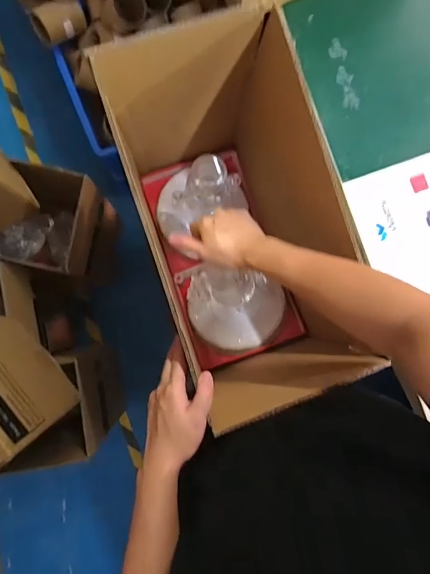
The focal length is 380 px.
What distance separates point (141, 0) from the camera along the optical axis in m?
0.94

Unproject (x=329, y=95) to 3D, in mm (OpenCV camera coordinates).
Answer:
(203, -338, 689)

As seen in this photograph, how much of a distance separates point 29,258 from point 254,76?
1.00m

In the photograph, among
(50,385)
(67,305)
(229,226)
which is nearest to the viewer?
(229,226)

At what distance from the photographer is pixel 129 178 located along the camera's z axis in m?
0.47

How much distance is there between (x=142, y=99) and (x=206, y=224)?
0.757ft

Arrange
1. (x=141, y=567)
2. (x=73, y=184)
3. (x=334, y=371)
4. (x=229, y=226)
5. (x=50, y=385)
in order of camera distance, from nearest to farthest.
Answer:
1. (x=141, y=567)
2. (x=229, y=226)
3. (x=334, y=371)
4. (x=50, y=385)
5. (x=73, y=184)

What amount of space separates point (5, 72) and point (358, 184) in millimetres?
1390

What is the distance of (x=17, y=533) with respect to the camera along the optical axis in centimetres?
131.1

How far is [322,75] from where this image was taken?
68.7cm

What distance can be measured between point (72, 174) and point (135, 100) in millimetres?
394

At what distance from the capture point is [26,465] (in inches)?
51.28

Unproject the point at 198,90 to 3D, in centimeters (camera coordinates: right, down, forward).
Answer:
(-2.6, -31.3, 62.7)

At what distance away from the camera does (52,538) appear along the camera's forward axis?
1331 mm

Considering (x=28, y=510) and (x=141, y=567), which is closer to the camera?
(x=141, y=567)

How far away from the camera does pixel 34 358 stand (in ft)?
2.64

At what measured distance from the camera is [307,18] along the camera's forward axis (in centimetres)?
70.0

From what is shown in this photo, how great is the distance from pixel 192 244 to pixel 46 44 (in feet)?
2.78

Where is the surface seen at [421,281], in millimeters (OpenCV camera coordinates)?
(368, -9, 677)

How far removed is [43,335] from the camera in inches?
41.59

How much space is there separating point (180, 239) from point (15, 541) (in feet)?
4.53

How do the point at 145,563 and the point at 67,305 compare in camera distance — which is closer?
the point at 145,563

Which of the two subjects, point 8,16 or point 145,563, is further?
point 8,16
